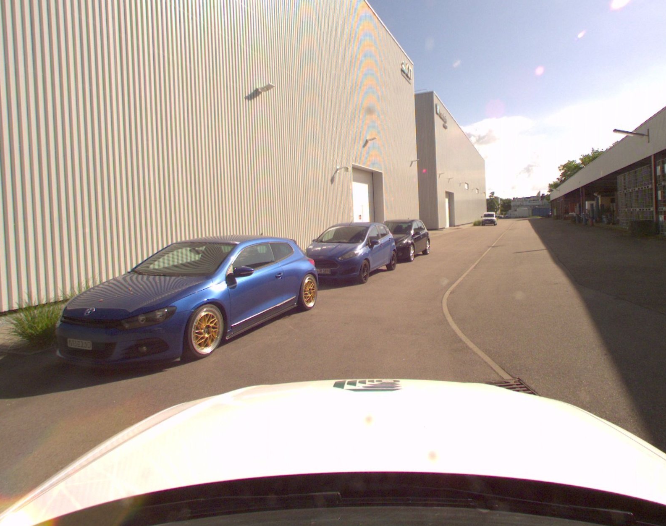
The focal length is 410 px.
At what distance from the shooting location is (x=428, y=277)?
10628mm

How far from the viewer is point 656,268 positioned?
8930 millimetres

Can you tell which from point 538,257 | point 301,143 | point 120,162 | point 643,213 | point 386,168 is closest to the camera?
point 120,162

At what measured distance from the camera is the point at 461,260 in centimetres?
1447

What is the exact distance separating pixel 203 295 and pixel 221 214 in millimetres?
7790

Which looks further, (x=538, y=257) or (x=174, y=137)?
(x=538, y=257)

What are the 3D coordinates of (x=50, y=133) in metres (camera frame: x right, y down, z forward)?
(-5.39, -2.47, 8.00)

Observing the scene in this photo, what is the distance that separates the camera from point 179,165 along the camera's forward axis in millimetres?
10834

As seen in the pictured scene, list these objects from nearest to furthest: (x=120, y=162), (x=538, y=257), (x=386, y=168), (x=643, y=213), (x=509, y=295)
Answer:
(x=509, y=295) → (x=120, y=162) → (x=538, y=257) → (x=643, y=213) → (x=386, y=168)

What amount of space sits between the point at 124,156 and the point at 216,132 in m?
3.23

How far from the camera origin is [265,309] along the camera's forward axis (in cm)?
616

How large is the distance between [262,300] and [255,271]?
17.1 inches

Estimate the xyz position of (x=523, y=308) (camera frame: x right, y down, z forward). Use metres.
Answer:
(3.06, 0.72, 6.42)

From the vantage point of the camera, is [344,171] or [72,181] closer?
[72,181]

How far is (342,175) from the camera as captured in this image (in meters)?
20.1

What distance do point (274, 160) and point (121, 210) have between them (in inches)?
255

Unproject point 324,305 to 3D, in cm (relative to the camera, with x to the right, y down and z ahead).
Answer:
(-14, 76, 770)

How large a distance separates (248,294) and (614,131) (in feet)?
70.5

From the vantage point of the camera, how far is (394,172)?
27.9 metres

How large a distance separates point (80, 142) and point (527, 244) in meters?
17.6

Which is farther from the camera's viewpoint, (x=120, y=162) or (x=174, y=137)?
(x=174, y=137)

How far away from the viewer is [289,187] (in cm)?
1565

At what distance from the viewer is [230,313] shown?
5547 mm
